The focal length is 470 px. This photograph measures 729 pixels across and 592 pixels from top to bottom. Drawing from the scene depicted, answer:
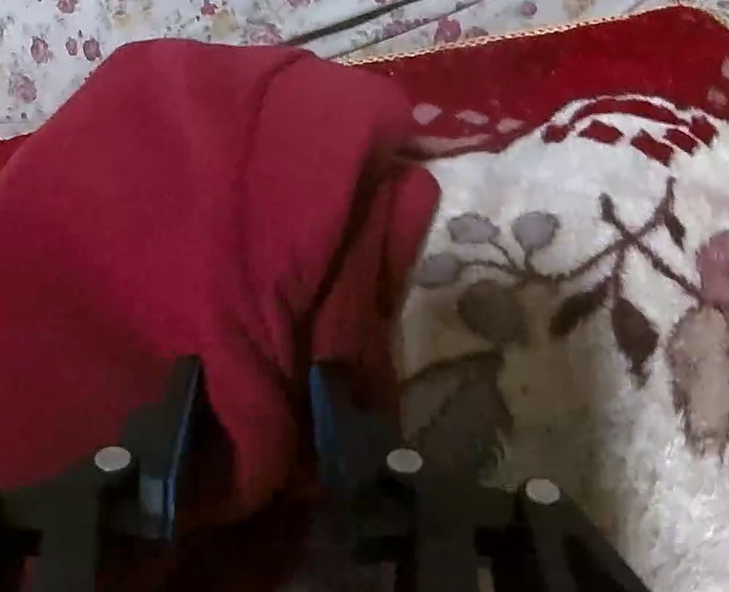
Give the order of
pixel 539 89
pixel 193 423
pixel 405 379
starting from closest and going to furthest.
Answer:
pixel 193 423 → pixel 405 379 → pixel 539 89

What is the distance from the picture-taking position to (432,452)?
0.140m

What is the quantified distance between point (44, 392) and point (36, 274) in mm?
38

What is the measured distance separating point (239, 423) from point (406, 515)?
0.047 meters

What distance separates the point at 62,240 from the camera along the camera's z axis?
0.119 metres

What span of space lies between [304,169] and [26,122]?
0.418m

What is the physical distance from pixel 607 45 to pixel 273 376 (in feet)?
1.089

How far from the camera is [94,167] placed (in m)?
0.127

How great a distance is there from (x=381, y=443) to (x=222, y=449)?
1.51 inches

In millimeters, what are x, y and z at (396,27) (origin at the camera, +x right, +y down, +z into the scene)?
(34, -201, 310)

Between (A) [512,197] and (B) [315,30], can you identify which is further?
(B) [315,30]

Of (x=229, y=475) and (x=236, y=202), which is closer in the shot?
(x=229, y=475)

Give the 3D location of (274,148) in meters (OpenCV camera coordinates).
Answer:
(-0.027, -0.045, 0.134)

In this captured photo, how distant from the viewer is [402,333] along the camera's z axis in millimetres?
170

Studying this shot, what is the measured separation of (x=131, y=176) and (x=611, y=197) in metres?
0.204

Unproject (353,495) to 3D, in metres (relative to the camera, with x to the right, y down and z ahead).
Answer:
(0.000, 0.034, 0.075)

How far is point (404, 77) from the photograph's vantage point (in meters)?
0.309

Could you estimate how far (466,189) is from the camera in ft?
0.737

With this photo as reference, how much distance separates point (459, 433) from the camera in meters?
0.143

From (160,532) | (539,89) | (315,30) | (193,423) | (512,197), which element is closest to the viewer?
(160,532)

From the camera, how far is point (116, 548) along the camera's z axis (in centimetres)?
6.0

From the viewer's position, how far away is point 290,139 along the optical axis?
0.448ft
